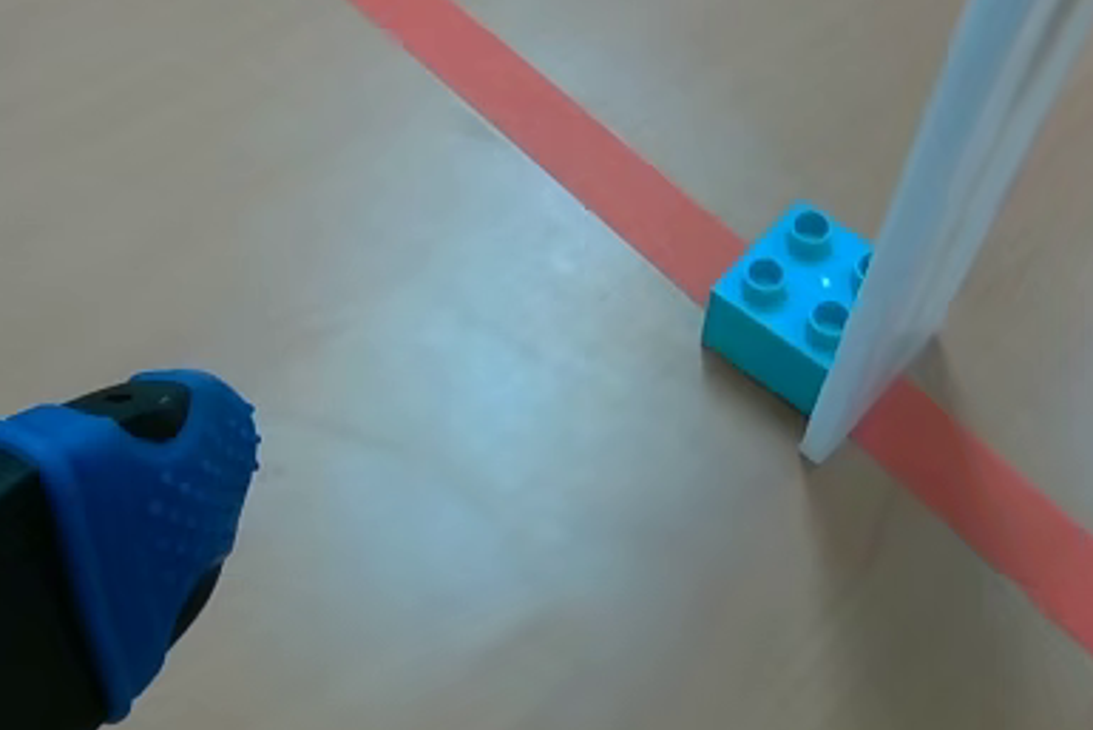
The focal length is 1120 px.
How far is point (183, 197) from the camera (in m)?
0.246
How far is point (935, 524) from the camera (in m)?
0.214
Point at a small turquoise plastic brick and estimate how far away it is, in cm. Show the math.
Pixel: (776, 311)
Edge pixels: (746, 373), (840, 227)
Apparent size = √((840 − 746)² + (373 − 227)²) = 174 px
Physical size ≈ 3.5 cm
Depth = focal length × physical size ÷ apparent size = 1120 × 3.5 ÷ 174 = 22.5 cm
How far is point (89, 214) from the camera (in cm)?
24.3
